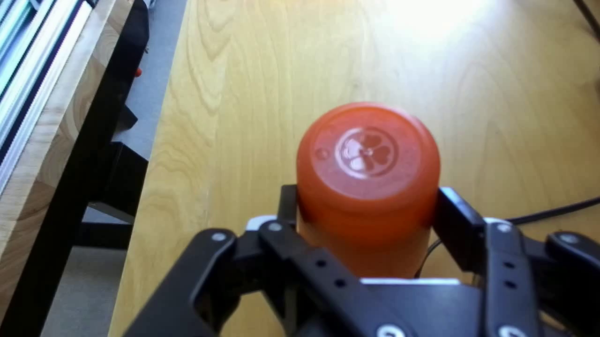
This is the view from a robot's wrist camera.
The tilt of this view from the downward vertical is 27°.
